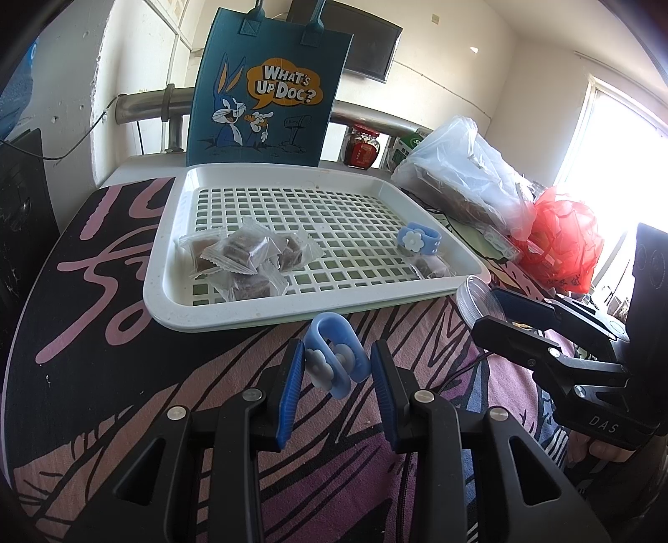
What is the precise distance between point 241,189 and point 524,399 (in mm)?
390

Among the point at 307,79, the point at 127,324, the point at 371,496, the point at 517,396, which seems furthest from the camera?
the point at 307,79

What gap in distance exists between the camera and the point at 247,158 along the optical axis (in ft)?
1.340

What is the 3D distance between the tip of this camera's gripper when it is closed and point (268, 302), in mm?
44

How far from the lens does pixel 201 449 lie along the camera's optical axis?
0.062m

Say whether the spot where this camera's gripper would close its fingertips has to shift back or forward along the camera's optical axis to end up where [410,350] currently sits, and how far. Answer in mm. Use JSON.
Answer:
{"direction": "forward", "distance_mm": 58}

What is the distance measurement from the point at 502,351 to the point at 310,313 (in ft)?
0.364

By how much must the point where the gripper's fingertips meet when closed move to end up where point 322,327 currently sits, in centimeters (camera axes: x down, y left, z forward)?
(-1.1, 0.7, -0.2)

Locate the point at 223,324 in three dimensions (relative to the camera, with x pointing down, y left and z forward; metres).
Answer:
(0.023, 0.058, 0.122)

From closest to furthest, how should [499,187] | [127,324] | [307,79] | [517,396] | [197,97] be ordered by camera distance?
1. [127,324]
2. [517,396]
3. [197,97]
4. [307,79]
5. [499,187]

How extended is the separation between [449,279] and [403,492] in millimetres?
171

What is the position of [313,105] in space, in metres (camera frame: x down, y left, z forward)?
(-0.321, 0.041, 0.391)

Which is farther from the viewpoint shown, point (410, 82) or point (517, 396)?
point (410, 82)

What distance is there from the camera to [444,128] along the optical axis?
41.4 centimetres

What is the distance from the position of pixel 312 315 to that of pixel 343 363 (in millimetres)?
38

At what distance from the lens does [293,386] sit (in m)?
0.091

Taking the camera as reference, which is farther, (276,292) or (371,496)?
(276,292)

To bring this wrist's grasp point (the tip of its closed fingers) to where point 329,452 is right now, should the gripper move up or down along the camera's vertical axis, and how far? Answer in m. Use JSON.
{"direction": "down", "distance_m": 0.059}

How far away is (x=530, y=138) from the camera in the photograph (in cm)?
156.0

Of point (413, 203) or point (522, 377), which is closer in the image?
point (522, 377)

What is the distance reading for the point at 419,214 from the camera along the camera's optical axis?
13.18 inches

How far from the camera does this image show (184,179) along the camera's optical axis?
0.233m

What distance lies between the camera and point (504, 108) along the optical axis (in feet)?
5.521

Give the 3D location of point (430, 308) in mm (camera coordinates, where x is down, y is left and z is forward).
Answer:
(27, -91, 234)

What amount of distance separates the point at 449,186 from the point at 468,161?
6.8 centimetres

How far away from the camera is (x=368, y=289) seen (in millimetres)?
168

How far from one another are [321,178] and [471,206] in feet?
0.962
